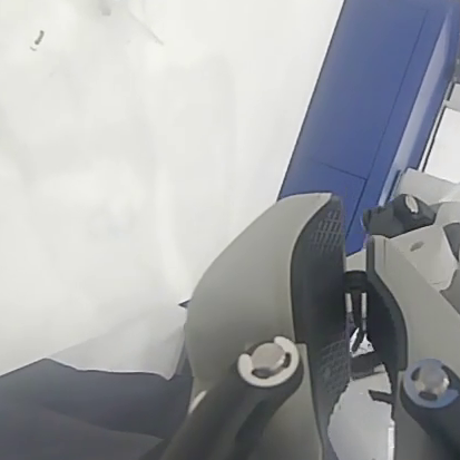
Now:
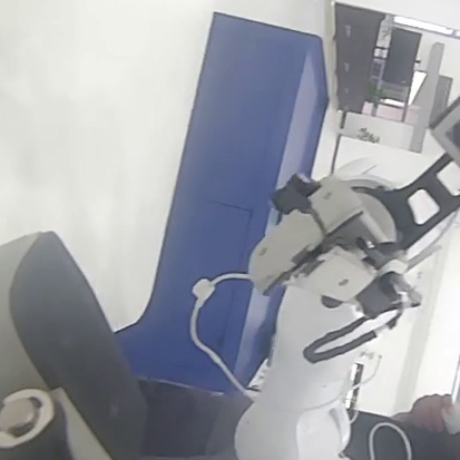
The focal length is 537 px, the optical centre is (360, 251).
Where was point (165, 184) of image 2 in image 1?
[286, 144]
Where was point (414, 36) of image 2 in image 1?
out of view
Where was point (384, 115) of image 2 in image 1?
out of view
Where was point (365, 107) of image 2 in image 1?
out of view
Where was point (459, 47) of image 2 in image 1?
out of view
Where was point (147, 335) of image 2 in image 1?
hidden
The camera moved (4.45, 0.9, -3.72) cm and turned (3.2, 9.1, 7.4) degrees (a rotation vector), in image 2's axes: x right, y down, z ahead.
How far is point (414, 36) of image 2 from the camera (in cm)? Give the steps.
Same point in image 1: out of view, so can't triangulate
Estimated depth ≈ 645.4 cm
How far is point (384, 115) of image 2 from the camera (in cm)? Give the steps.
Same point in image 1: out of view, so can't triangulate
Estimated depth ≈ 722.3 cm
